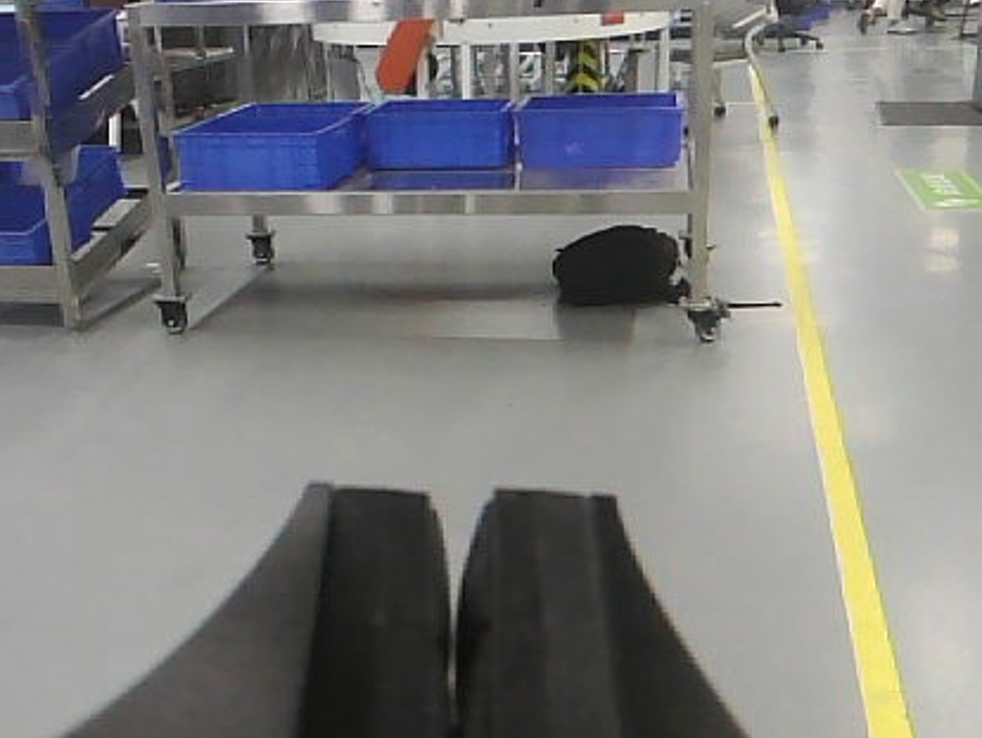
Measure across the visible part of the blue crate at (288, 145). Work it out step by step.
True span ≈ 49.0 cm
Edges: (179, 145), (364, 145)
Apparent span = 364 − 179 = 185 px
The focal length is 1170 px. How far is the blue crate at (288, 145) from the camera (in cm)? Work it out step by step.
Distance from the camera = focal length × true span ÷ apparent span = 1170 × 49.0 ÷ 185 = 309.9 cm
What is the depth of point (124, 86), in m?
3.389
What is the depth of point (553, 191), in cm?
279.9
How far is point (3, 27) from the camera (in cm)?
338.2
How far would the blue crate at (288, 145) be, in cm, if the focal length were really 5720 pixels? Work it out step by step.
Distance from the camera = focal length × true span ÷ apparent span = 5720 × 49.0 ÷ 185 = 1515.0 cm
